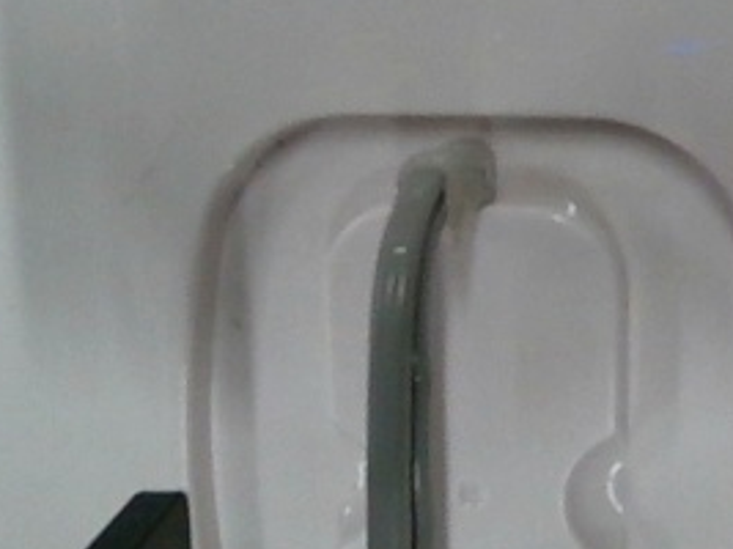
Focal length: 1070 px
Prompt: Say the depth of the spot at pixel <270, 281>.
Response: 7.1 inches.

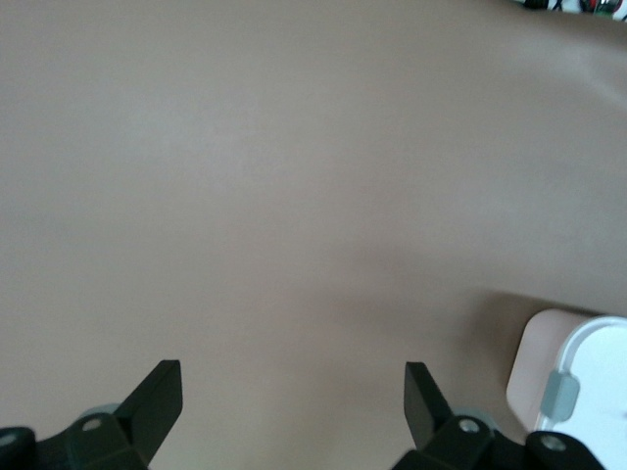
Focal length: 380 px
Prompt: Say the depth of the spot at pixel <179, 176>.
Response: 24.5 inches.

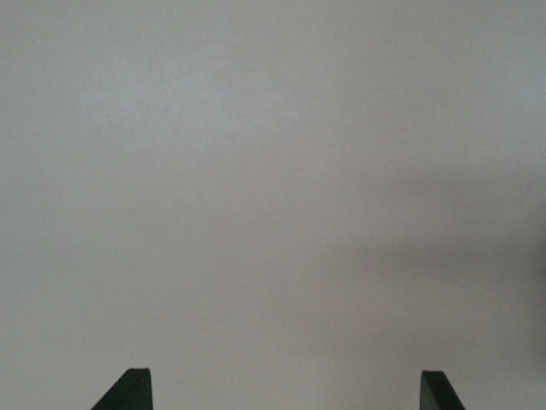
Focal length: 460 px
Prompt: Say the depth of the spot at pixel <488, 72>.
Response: 21.4 inches.

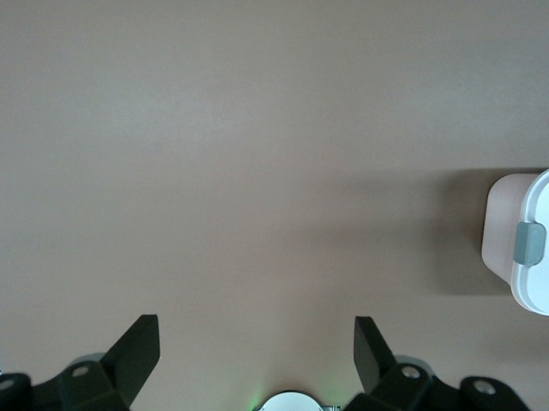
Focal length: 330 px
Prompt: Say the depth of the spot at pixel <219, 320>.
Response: 27.6 inches.

